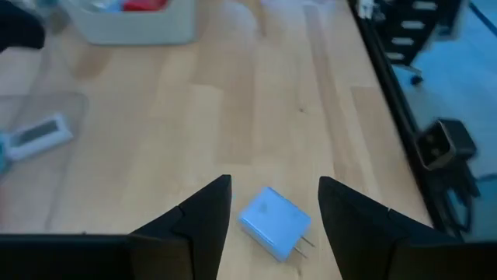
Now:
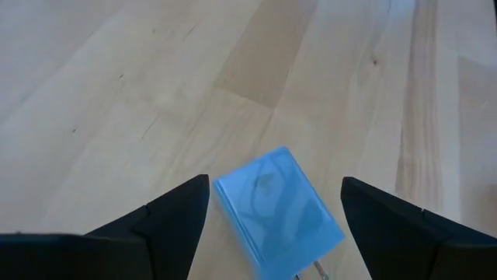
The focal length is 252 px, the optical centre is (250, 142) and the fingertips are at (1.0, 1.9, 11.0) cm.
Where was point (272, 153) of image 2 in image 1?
[261, 193]
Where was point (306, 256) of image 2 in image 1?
[294, 235]
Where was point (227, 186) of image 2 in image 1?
[245, 217]
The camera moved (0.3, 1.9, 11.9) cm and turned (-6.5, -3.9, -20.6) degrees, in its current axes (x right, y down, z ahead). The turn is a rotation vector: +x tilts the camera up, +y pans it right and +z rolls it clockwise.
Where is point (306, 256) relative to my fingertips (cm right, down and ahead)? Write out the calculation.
Match in image 1: (294, 235)
Lens distortion: small
Without the rotation = (294, 235) rotated by (6.5, 3.9, 20.6) degrees = (280, 217)
Parallax in y = 217 - 256 = -39 px
Pixels from centre = 217 - 142 = 75 px
Depth = (focal length × move down - pixels from centre × move ahead) / parallax = (252 × 1.9 - 75 × 11.9) / (-39) = (478.8 - 892.5) / (-39) = -413.7 / (-39) = 10.6 cm
Right of the camera = (x - centre x) × depth / focal length = (306 - 250) × 10.6 / 252 = 2.4 cm
Down from the camera = (y - centre y) × depth / focal length = (256 - 142) × 10.6 / 252 = 4.8 cm
Offset = (right, down, depth) - fingertips = (2.4, 4.8, 10.6) - (1.0, 1.9, 11.0) = (1.4, 2.9, -0.4) cm
Between the fingers? no
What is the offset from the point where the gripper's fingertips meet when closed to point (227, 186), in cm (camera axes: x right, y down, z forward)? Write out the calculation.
Match in image 1: (245, 217)
Lens distortion: small, but there's too little parallax to triangulate reliably
Depth by eye ≈ 12.1 cm
Right of the camera = (x - centre x) × depth / focal length = (227 - 250) × 12.1 / 252 = -1.1 cm
Down from the camera = (y - centre y) × depth / focal length = (186 - 142) × 12.1 / 252 = 2.1 cm
Offset = (right, down, depth) - fingertips = (-1.1, 2.1, 12.1) - (1.0, 1.9, 11.0) = (-2.1, 0.2, 1.1) cm
Between the fingers? maybe
